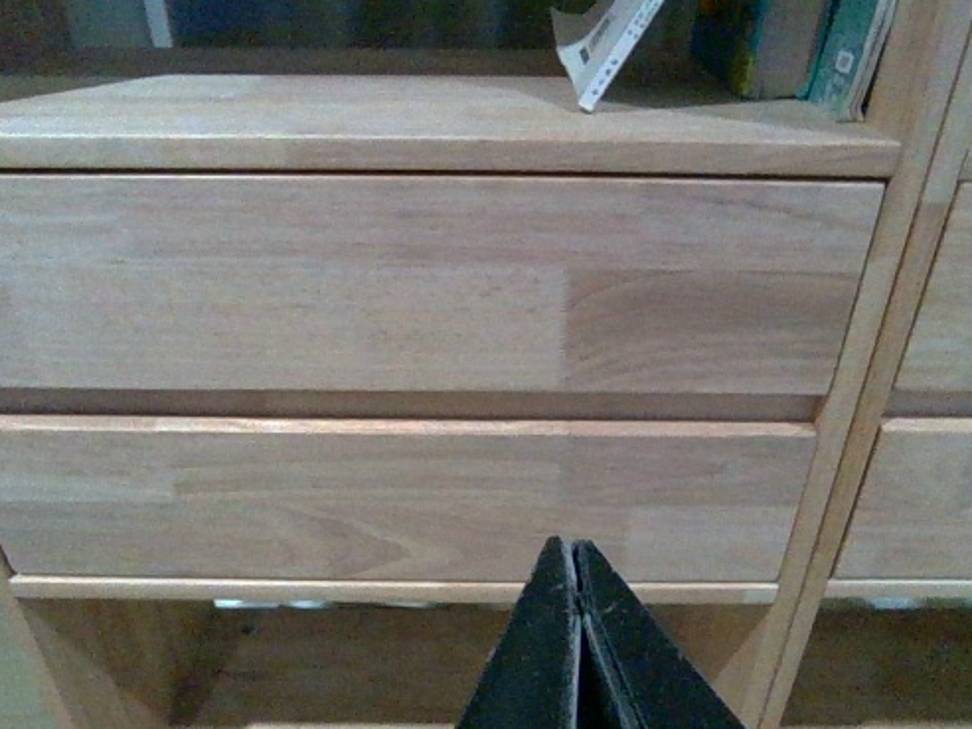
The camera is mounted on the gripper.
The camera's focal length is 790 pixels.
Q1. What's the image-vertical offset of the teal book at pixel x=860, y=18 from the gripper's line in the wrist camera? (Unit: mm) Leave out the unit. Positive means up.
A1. 38

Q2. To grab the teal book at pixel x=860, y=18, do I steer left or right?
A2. right

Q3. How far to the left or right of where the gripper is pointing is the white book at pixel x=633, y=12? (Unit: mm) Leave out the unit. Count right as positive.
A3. 68

